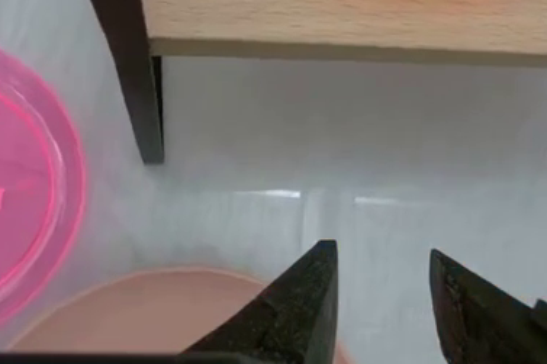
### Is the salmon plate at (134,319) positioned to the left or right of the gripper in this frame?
Left

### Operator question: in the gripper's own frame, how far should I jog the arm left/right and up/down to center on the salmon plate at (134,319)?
11.3 centimetres left, 9.8 centimetres down

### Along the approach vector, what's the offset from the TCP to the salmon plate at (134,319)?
10.4 centimetres

